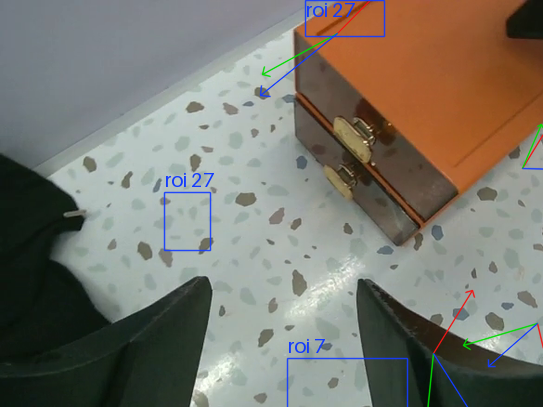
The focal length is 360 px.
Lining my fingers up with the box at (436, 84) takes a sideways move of 100 mm to the right.
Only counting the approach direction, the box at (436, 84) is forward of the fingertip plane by 153 mm.
